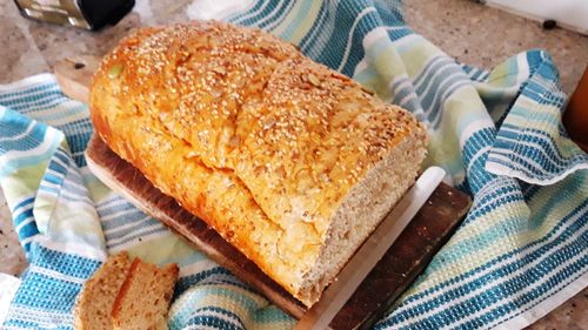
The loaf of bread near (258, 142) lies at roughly 668 mm from the camera.
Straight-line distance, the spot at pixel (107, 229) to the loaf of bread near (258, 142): 158 mm.
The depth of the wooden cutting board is 703 mm.
